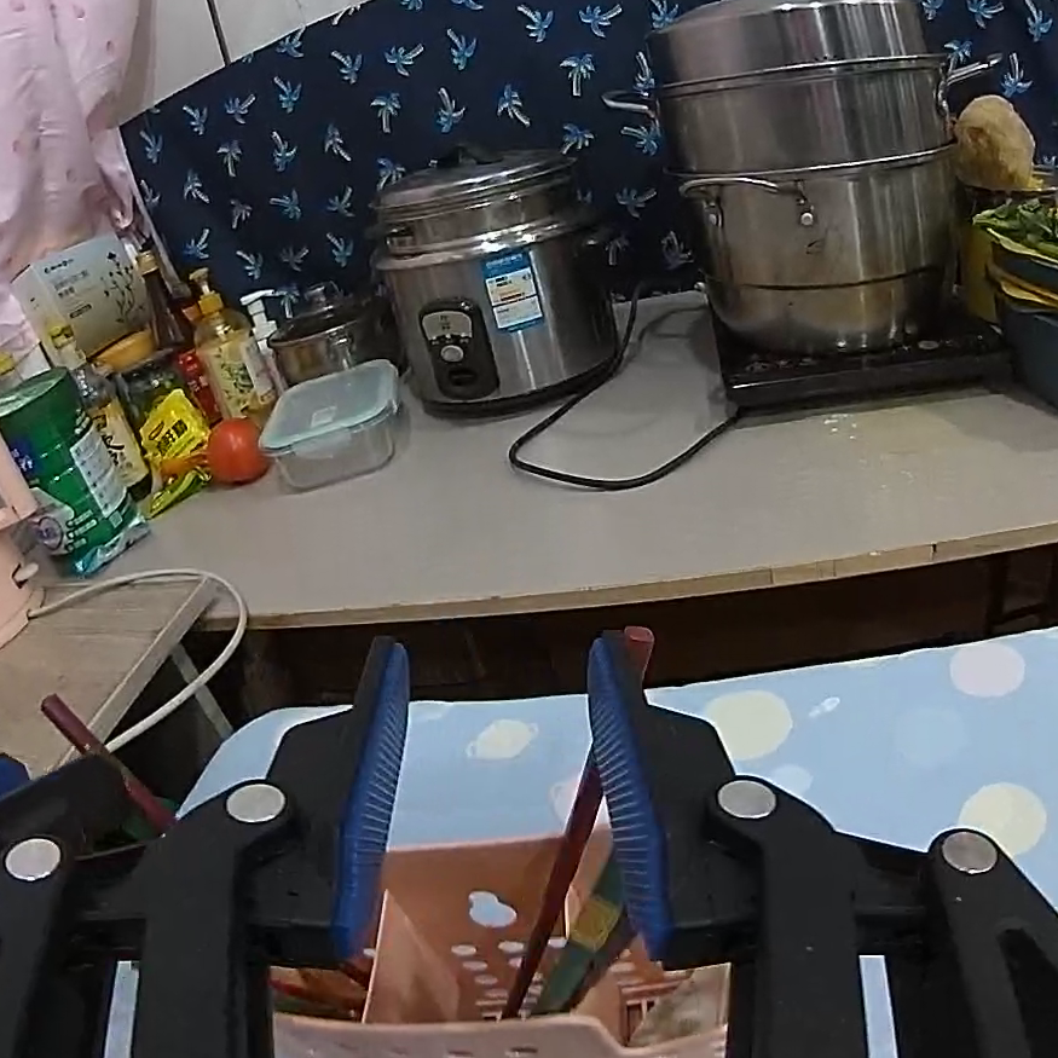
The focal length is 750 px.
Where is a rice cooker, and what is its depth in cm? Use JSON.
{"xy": [489, 260], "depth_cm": 72.3}
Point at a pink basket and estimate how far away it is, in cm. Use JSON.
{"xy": [428, 1057], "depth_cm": 17.4}
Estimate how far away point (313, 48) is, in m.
0.904
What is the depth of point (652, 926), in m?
0.063
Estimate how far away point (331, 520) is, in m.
0.699
